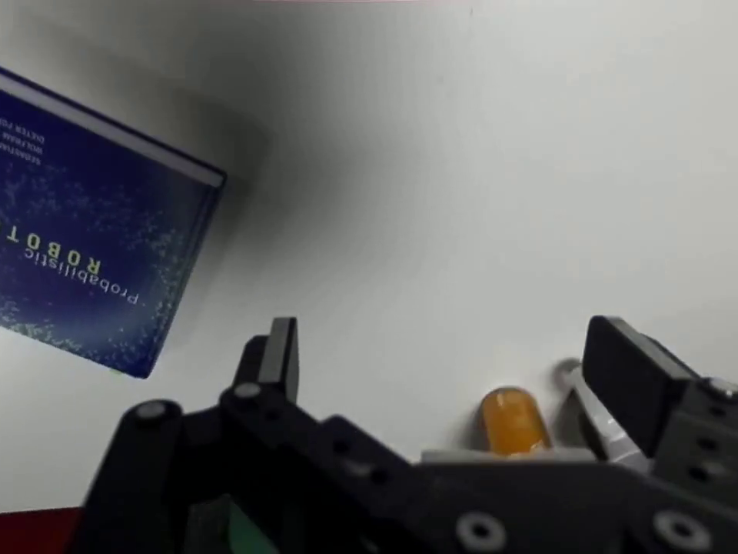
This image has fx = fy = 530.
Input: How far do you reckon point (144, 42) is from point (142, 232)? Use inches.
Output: The distance is about 5.8 in.
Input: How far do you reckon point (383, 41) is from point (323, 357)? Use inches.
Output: The distance is about 12.0 in.
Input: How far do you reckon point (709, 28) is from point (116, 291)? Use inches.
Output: The distance is about 20.1 in.
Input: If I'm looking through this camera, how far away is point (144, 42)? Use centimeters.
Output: Its depth is about 38.9 cm.
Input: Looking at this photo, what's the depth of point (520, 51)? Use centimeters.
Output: Roughly 39.2 cm from the viewpoint.
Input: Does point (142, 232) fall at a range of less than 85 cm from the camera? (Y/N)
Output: Y
